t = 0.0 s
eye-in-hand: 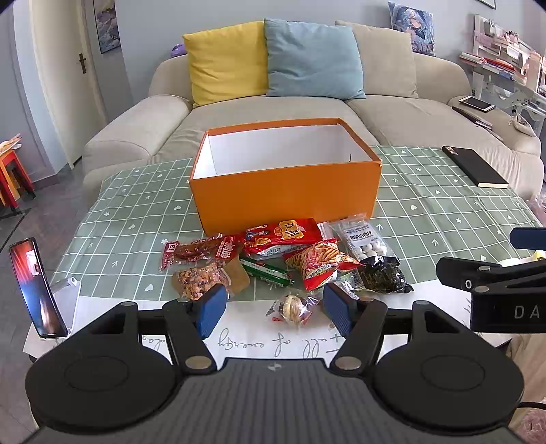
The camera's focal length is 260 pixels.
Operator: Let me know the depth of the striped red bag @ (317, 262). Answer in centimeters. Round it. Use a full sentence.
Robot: The range from the camera to the striped red bag @ (317, 262) is 31 cm.
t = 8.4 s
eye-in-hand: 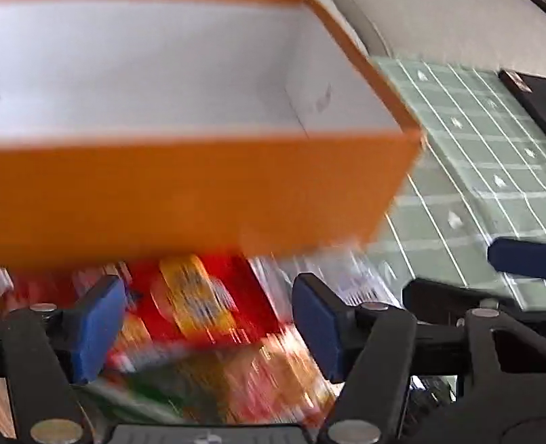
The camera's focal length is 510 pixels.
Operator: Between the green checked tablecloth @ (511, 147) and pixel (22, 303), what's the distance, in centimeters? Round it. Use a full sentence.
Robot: The distance from the green checked tablecloth @ (511, 147) to pixel (22, 303) is 54 cm.
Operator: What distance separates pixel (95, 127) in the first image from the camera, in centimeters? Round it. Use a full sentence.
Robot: In camera coordinates, pixel (95, 127) in the first image has a depth of 217 cm.
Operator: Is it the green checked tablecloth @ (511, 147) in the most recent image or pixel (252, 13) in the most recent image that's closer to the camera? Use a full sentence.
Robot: Between the green checked tablecloth @ (511, 147) in the most recent image and pixel (252, 13) in the most recent image, the lens is nearest to pixel (252, 13) in the most recent image.
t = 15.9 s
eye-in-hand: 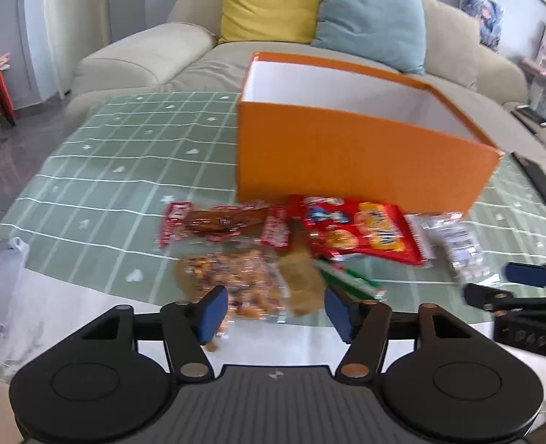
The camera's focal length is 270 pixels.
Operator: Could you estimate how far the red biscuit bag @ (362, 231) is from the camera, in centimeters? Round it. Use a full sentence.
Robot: Relative to the camera, the red biscuit bag @ (362, 231) sits at a depth of 23 cm.
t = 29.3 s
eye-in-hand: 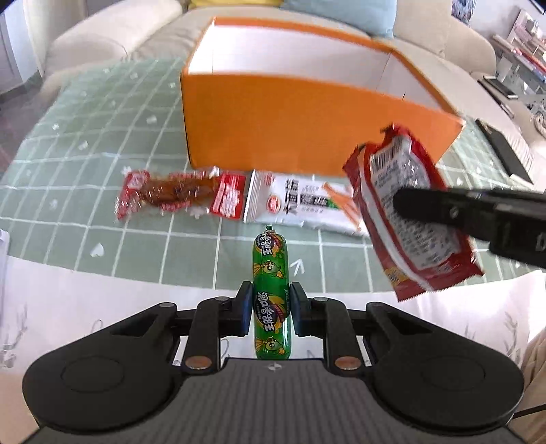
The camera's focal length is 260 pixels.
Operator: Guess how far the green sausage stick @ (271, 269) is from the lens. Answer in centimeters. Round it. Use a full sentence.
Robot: The depth at the green sausage stick @ (271, 269) is 15 cm.
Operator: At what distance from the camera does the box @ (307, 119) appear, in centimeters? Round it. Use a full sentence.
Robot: The z-distance from the camera to the box @ (307, 119) is 21 cm.
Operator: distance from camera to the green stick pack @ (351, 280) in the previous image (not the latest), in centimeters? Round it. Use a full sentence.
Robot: As far as I can tell, the green stick pack @ (351, 280) in the previous image (not the latest) is 21 cm from the camera.
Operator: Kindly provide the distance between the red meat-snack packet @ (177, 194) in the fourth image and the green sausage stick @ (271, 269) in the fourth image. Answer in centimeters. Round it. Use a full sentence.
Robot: A string stretched from the red meat-snack packet @ (177, 194) in the fourth image to the green sausage stick @ (271, 269) in the fourth image would measure 13 cm.
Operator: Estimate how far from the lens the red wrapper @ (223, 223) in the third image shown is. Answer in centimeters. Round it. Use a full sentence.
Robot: The camera sees the red wrapper @ (223, 223) in the third image shown at a depth of 26 cm.
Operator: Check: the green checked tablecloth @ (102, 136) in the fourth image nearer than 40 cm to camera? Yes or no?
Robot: Yes.
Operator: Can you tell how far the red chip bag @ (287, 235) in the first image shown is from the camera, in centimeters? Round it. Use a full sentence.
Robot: Looking through the camera, the red chip bag @ (287, 235) in the first image shown is about 36 cm away.
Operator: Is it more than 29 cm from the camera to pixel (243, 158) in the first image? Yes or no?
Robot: Yes.
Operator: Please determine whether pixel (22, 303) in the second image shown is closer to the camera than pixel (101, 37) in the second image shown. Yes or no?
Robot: Yes.
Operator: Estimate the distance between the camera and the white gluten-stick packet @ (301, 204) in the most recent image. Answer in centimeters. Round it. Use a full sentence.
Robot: As far as I can tell, the white gluten-stick packet @ (301, 204) in the most recent image is 25 cm from the camera.
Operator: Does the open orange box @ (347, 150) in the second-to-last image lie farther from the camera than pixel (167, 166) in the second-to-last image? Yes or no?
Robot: No.
